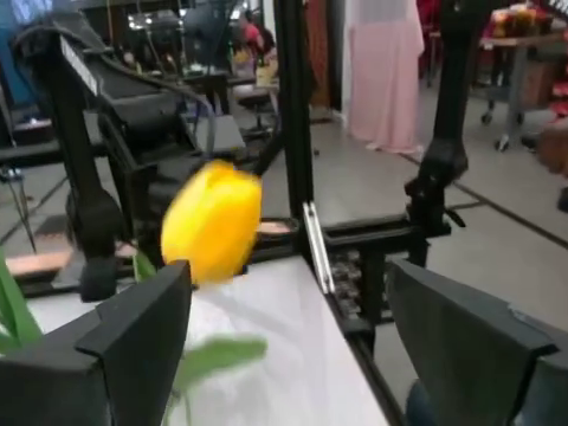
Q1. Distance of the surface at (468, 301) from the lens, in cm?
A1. 8.0 cm.

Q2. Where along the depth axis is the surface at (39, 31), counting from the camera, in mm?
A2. 426 mm.

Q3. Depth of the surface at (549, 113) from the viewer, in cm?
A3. 392.7 cm.

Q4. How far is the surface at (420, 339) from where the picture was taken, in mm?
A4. 93 mm.

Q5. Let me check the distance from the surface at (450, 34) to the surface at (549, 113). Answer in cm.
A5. 412.7 cm.

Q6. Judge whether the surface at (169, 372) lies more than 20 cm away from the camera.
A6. Nope.

